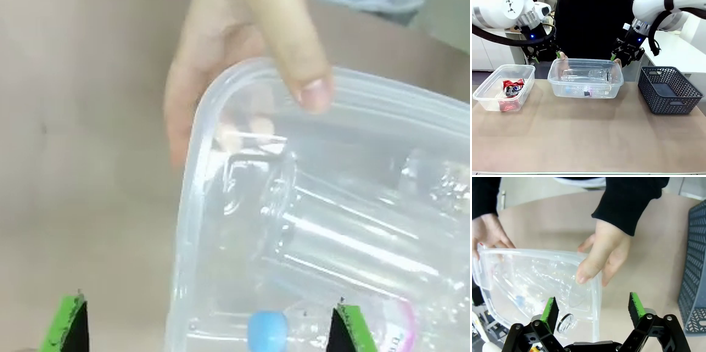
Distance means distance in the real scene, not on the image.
How distant is pixel (6,200) from pixel (15,284)? A rough figure will do. Say it as you would aloud.
seventy-eight millimetres

How distant is pixel (112,203) from pixel (409,55)? A rough figure will do. Say it as you would aloud.
three hundred sixty-seven millimetres

How distant is pixel (57,10) from pixel (421,86)? A rough figure will do. Say it as you would aloud.
four hundred three millimetres

Give me the depth of pixel (57,10). A rough figure will do. Say it as you would aloud.
three hundred fifty-eight millimetres

In this picture, how far from the camera is pixel (112,203)? A rough figure will do. Say it as you would aloud.
three hundred eighty-four millimetres

